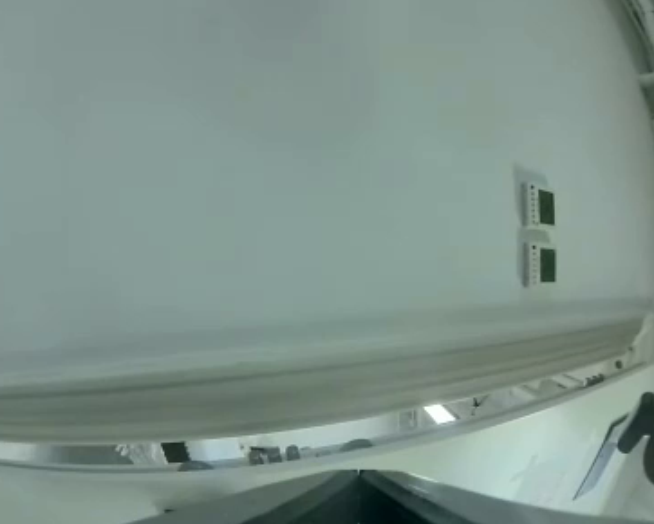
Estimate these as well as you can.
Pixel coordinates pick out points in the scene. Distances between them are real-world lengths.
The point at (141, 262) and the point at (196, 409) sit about 0.265 metres from each other.
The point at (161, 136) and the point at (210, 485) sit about 0.556 metres from each other.
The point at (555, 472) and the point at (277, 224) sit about 0.866 metres from each other.
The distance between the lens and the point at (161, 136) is 0.436 metres.
